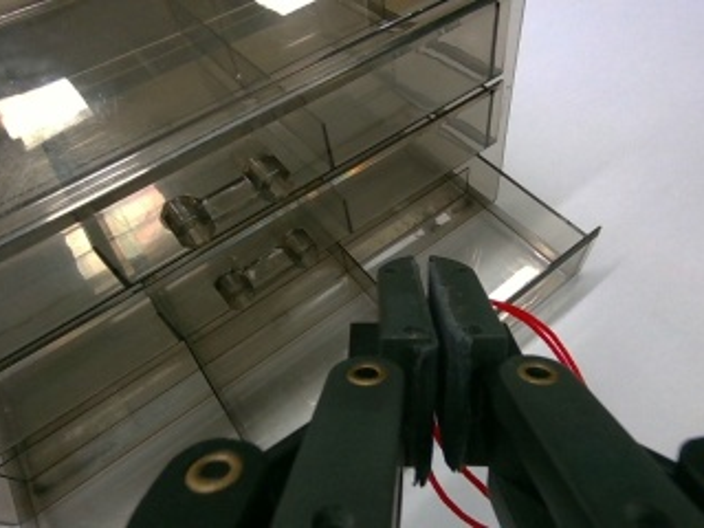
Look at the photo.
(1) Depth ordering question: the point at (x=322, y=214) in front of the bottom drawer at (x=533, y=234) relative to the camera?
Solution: Yes.
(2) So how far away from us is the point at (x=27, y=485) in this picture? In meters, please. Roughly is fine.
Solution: 0.18
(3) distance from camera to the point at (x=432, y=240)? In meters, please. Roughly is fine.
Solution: 0.22
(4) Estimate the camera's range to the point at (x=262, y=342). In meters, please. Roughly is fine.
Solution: 0.20
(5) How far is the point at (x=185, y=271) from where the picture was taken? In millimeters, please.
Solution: 148
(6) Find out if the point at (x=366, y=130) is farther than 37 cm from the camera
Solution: No.
